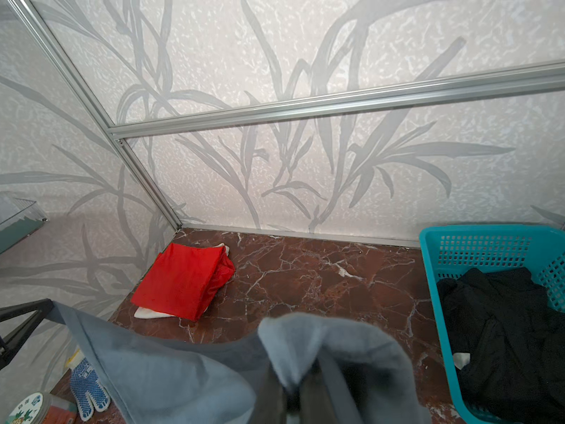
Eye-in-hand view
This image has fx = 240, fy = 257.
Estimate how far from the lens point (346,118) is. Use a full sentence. The distance between the camera and point (346,118) comes out to 53.1 centimetres.
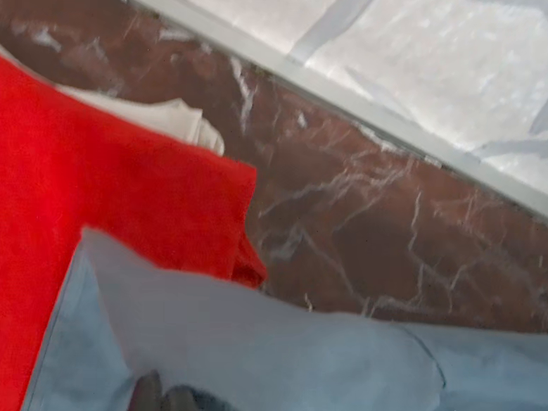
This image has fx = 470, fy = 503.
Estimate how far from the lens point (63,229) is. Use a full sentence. The distance between the camera and point (63,229) comes out to 27.4 centimetres.
